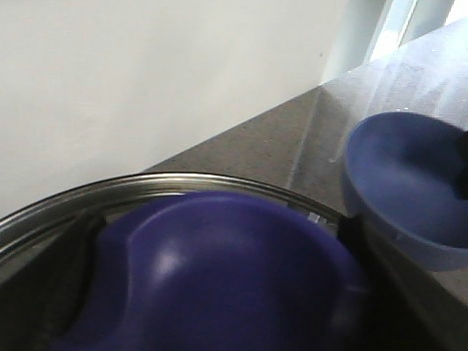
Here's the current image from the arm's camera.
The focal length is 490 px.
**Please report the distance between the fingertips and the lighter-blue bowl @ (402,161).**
37.4 cm

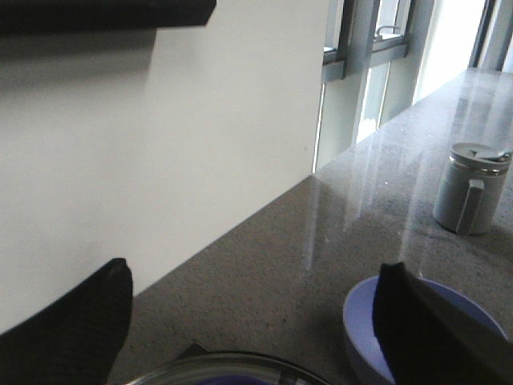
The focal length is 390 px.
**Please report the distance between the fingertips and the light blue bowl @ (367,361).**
26.4 cm

